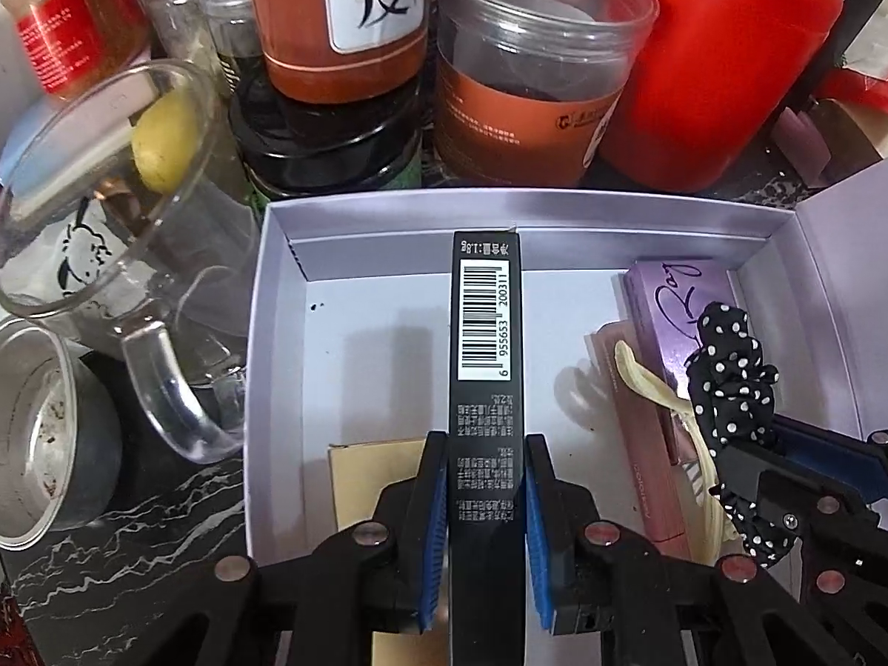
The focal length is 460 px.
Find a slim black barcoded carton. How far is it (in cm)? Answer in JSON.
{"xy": [484, 456], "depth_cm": 10.2}
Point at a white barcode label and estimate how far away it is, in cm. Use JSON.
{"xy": [484, 292], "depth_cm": 11.2}
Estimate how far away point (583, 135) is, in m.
0.171
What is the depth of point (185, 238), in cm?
9.2
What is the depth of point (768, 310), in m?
0.191
